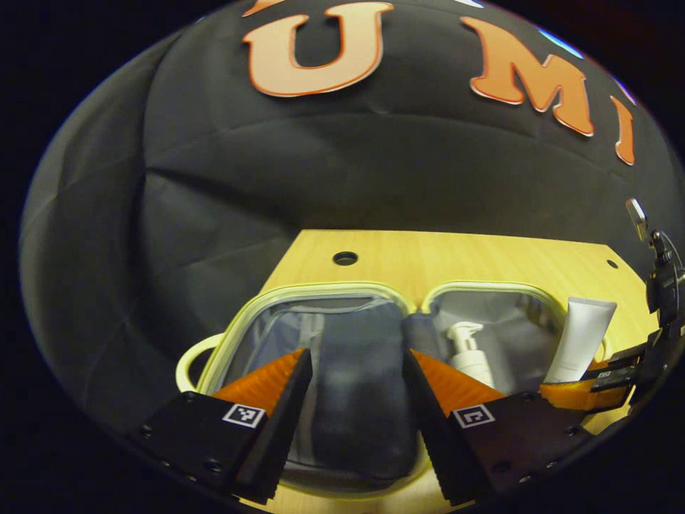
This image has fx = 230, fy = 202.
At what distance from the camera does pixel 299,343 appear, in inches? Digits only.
10.9

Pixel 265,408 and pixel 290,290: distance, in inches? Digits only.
9.9

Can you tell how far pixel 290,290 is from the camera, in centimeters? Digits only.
32.1

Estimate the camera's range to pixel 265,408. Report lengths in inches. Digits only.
2.9

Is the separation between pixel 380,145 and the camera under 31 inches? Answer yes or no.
yes

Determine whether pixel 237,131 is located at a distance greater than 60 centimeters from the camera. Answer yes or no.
no

